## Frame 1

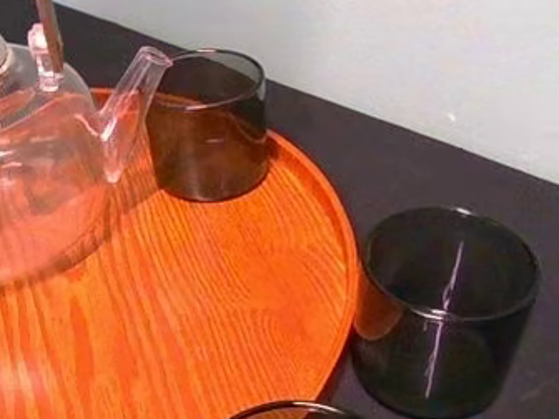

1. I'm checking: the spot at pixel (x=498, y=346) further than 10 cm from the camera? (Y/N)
Y
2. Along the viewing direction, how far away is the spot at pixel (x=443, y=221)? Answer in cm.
Looks like 27 cm.
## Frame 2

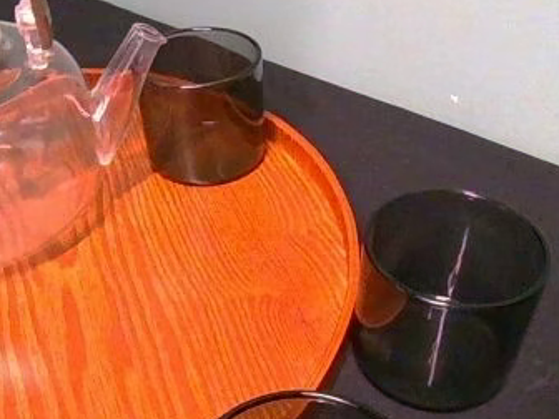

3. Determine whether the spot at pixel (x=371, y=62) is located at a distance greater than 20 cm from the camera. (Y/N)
Y
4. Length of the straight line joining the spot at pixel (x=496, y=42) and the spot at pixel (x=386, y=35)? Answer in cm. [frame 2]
Roughly 7 cm.
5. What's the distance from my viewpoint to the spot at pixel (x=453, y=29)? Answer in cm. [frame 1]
Somewhere near 40 cm.
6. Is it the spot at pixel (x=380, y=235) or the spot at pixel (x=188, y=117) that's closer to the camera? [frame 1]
Going with the spot at pixel (x=380, y=235).
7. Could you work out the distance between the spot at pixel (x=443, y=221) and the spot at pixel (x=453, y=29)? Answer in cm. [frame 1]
approx 17 cm
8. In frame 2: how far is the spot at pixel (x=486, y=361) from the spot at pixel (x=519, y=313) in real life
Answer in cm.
It comes to 2 cm.
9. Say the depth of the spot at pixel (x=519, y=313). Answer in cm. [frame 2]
Approximately 22 cm.
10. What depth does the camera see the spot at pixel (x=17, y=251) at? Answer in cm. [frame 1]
About 30 cm from the camera.
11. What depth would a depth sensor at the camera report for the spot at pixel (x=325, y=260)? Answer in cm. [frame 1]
Approximately 32 cm.
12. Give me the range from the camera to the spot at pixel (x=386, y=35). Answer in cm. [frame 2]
Depth: 43 cm.
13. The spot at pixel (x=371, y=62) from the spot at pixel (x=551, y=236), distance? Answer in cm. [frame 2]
I get 18 cm.
